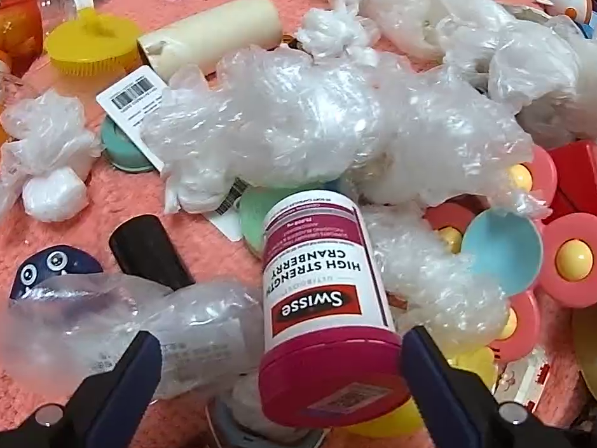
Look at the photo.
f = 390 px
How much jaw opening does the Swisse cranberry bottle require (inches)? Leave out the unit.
1.8
